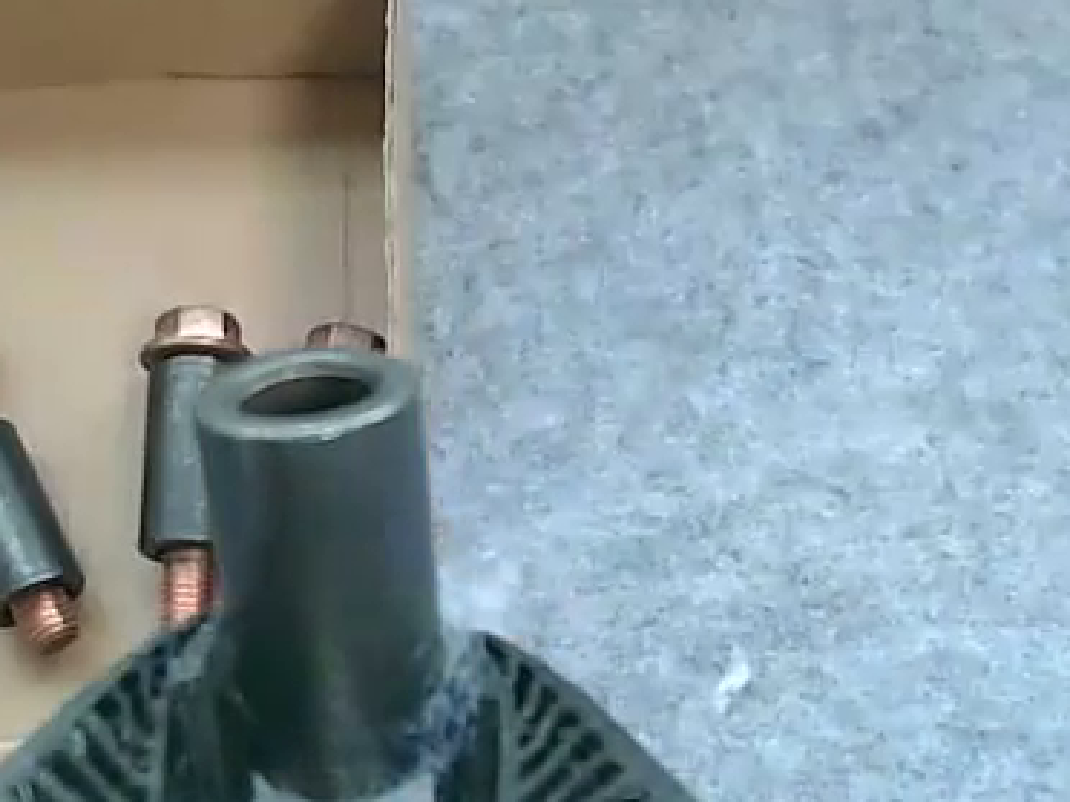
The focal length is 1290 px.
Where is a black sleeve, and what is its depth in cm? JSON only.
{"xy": [314, 547], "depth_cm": 10.1}
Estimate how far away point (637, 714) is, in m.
0.216
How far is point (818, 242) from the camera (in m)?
0.245
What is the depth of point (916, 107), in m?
0.253
